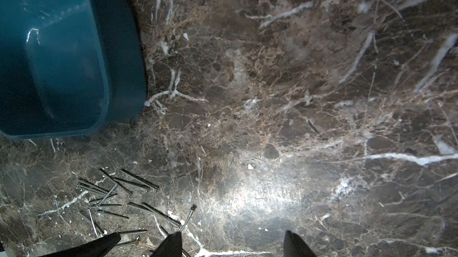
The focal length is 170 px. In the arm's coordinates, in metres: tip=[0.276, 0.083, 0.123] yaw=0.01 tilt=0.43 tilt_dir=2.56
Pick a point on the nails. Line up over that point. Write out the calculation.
Nails: at (109, 193)
Spot straight below the gripper: (266, 166)
Offset right in the image ≈ -0.260 m
Offset up in the image ≈ -0.076 m
Image right, in the arm's axes = (cos(yaw), sin(yaw)) = (cos(0.01), sin(0.01)) = (1.000, 0.010)
Image up, in the arm's axes = (-sin(yaw), cos(yaw)) = (-0.010, 1.000)
Move = offset right × image right + offset up × image up = -0.260 × (1.000, 0.010) + (-0.076) × (-0.010, 1.000) = (-0.259, -0.079) m
Target = tip + move = (0.276, 0.083) + (-0.259, -0.079) = (0.017, 0.004) m
Length of the move = √((-0.259)² + (-0.079)²) = 0.271 m
Lined up to begin with (within 0.02 m)? 0.271 ≥ 0.02, so no
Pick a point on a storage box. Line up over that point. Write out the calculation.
Storage box: at (53, 63)
Spot straight below the gripper: (266, 166)
Offset right in the image ≈ -0.330 m
Offset up in the image ≈ 0.119 m
Image right, in the arm's axes = (cos(yaw), sin(yaw)) = (cos(0.01), sin(0.01)) = (1.000, 0.010)
Image up, in the arm's axes = (-sin(yaw), cos(yaw)) = (-0.010, 1.000)
Move = offset right × image right + offset up × image up = -0.330 × (1.000, 0.010) + 0.119 × (-0.010, 1.000) = (-0.331, 0.116) m
Target = tip + move = (0.276, 0.083) + (-0.331, 0.116) = (-0.055, 0.199) m
Length of the move = √((-0.331)² + 0.116²) = 0.351 m
Lined up to begin with (within 0.02 m)? 0.351 ≥ 0.02, so no
